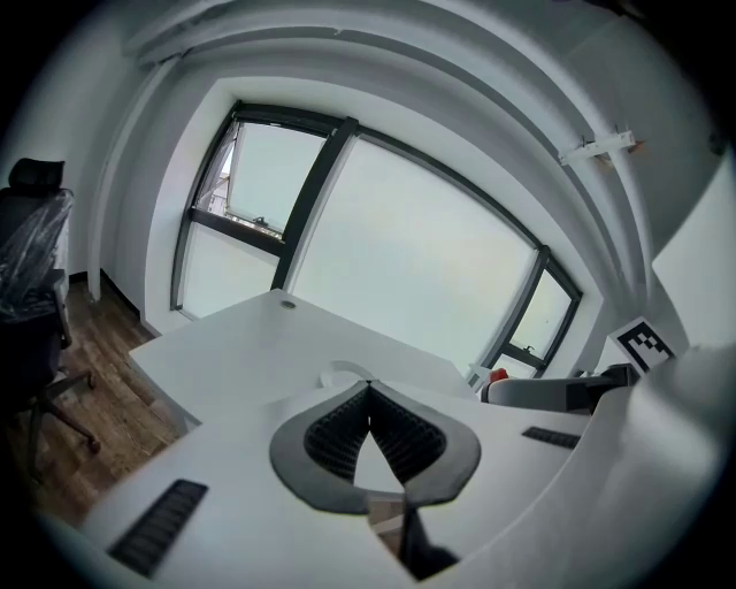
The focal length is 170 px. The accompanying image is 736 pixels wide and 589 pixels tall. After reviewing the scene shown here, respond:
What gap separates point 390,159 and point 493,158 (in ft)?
1.89

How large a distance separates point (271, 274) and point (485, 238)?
141.0cm

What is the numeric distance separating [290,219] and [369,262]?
1.711 feet

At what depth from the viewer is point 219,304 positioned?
3.367 ft

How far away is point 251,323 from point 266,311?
95 millimetres

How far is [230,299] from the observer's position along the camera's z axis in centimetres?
102.2

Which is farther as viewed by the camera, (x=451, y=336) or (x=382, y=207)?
(x=451, y=336)

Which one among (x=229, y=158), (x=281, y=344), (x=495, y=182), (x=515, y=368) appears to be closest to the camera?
(x=281, y=344)

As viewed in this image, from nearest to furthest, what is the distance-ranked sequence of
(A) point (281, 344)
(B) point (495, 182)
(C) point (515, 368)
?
(A) point (281, 344), (B) point (495, 182), (C) point (515, 368)

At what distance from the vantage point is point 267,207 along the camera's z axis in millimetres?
1013

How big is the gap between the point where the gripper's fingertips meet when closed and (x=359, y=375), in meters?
0.34

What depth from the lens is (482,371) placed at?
867 mm

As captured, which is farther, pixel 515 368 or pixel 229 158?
pixel 515 368

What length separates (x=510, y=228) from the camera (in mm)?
1000

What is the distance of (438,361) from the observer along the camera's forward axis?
27.63 inches

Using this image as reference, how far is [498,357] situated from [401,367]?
1134mm

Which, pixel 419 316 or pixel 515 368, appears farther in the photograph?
pixel 515 368

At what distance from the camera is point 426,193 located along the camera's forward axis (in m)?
0.94

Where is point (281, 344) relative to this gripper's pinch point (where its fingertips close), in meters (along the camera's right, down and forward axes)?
(-0.219, 0.067, 0.281)

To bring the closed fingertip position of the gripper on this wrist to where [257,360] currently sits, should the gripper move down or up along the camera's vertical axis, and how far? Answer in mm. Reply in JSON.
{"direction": "down", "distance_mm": 80}

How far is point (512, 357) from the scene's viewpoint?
1196 millimetres

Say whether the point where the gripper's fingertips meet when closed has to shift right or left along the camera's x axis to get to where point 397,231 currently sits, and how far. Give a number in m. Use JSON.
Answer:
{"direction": "right", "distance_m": 0.168}

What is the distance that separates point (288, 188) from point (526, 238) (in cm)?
173.5

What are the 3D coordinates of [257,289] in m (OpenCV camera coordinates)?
(-0.710, -0.038, 1.008)

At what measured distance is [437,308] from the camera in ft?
3.62

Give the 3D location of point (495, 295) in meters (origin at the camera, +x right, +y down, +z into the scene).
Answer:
(0.930, -0.001, 1.104)

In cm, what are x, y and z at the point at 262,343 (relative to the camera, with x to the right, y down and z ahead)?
(-24.3, 11.2, 36.1)
